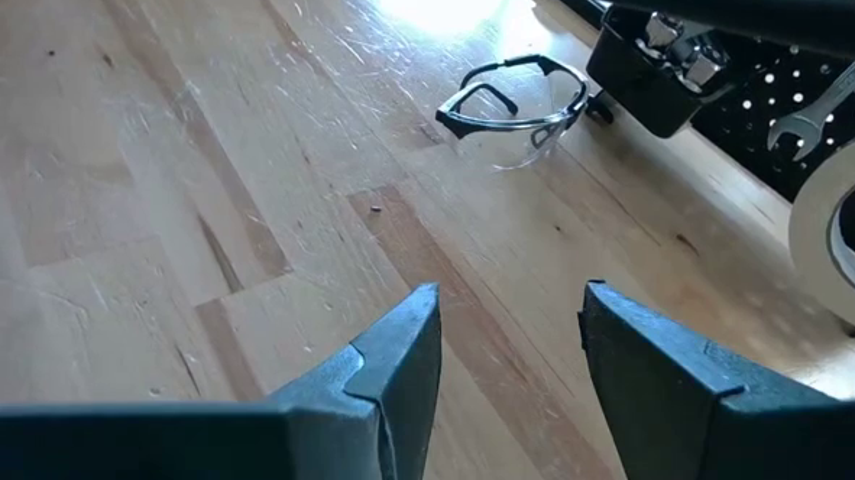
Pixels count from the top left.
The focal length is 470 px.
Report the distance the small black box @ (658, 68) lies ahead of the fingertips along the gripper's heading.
approx. 22.7 centimeters

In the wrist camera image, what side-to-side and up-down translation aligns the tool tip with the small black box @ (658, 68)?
right 11.2 centimeters, then up 4.3 centimeters

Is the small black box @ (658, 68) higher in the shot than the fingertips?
yes

